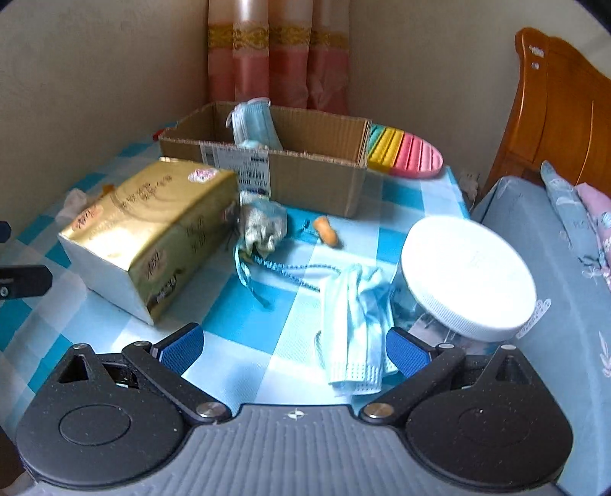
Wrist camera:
| z offset the point at (102,144) from the jar lid at pixel (468,273) | 22 cm. |
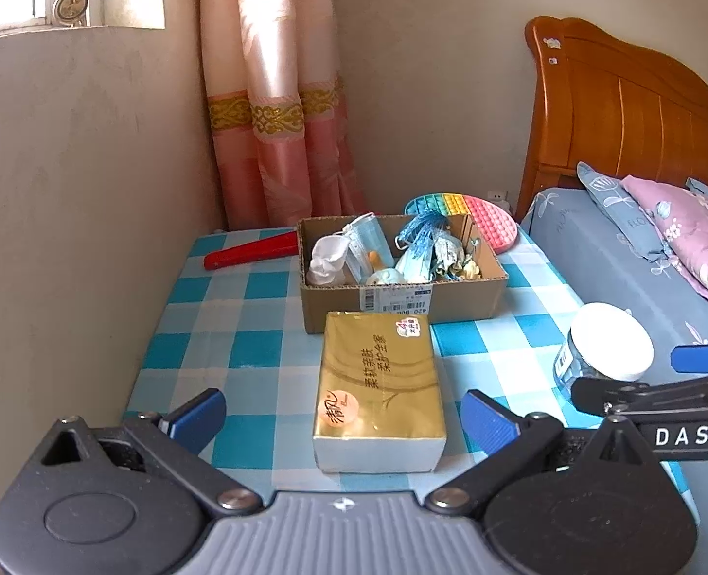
| z offset the curtain at pixel (275,101) from the point at (88,434) | 44 cm. |
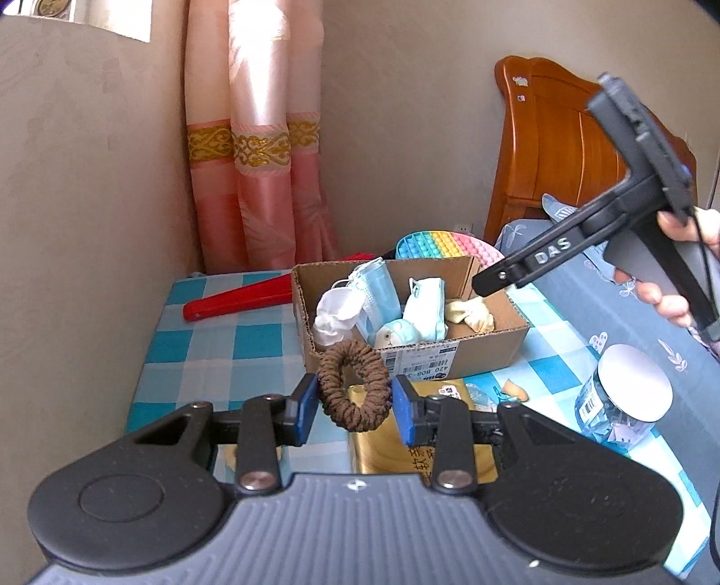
| z offset the point at (479,196) from the point at (357,292) | 93 cm. |
